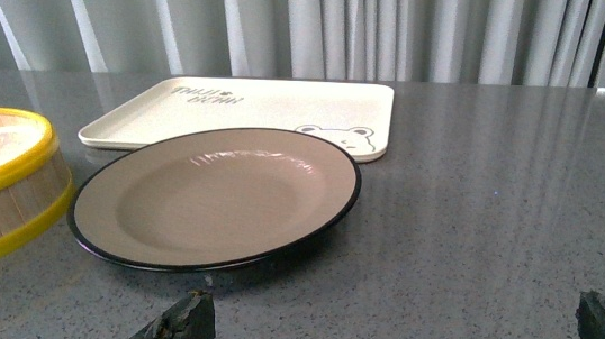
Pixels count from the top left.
The straight-line distance between the gripper tips and the plate at [216, 198] is 32.0 centimeters.
